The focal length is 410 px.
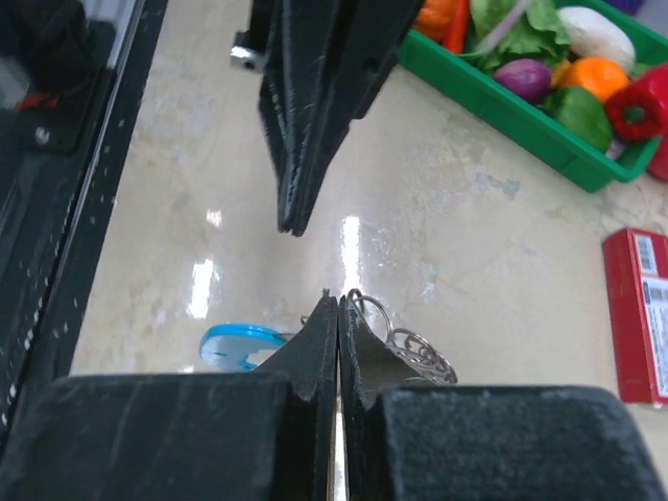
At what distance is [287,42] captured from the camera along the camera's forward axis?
0.524ft

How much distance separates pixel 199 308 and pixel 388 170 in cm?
26.4

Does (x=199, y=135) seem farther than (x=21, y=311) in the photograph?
Yes

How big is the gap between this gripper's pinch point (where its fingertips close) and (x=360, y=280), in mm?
290

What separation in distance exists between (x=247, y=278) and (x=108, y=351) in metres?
0.148

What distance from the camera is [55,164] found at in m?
0.447

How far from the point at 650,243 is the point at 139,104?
0.610m

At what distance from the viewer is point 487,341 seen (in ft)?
1.404

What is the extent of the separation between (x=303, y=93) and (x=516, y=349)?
365 mm

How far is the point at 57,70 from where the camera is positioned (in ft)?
1.441

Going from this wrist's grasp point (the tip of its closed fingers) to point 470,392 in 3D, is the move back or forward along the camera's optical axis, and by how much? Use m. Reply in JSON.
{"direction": "back", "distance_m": 0.116}

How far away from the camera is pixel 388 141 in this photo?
507 mm

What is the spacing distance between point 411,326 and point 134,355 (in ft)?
0.898

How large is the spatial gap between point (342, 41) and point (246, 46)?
0.221 feet

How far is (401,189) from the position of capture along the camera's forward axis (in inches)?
19.06

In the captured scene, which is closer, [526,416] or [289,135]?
[526,416]

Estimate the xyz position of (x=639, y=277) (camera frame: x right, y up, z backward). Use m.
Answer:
(0.312, -0.021, -0.427)

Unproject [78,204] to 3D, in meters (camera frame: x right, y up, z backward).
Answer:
(-0.285, 0.057, -0.439)

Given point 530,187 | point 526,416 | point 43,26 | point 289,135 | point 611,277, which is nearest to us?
point 526,416

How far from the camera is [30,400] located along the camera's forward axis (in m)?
0.367

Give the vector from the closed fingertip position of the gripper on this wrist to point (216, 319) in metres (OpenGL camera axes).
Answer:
(-0.124, -0.045, -0.259)

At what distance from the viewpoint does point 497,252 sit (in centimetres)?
46.6

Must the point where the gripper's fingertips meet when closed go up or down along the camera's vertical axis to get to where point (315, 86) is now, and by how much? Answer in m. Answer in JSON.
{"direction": "up", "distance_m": 0.088}

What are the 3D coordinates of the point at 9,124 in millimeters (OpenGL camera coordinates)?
(-373, 148, -455)

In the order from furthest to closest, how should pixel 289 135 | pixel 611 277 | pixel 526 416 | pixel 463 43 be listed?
pixel 463 43, pixel 611 277, pixel 289 135, pixel 526 416

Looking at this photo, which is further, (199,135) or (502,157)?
(502,157)

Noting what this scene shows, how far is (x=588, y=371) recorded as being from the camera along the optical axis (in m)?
0.426
